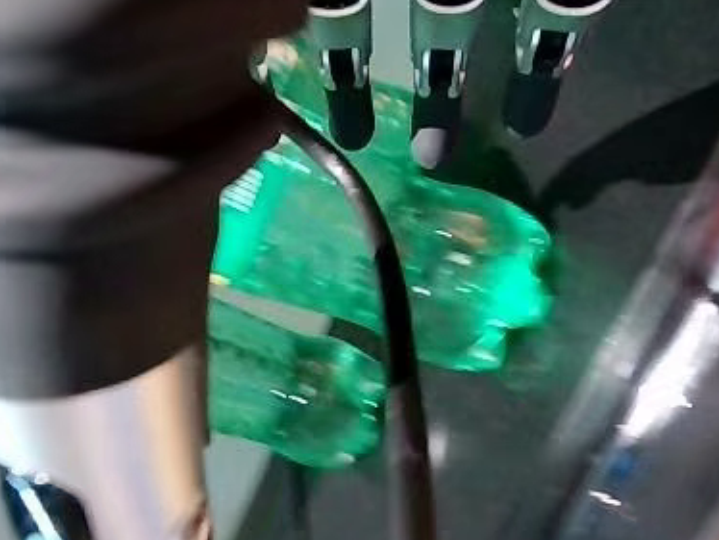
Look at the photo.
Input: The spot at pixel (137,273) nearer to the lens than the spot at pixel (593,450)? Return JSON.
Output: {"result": true}
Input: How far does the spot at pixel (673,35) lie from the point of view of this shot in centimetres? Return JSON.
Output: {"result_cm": 18.5}
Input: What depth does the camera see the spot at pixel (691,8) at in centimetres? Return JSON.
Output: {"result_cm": 18.3}
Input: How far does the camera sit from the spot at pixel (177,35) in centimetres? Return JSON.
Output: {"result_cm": 4.6}
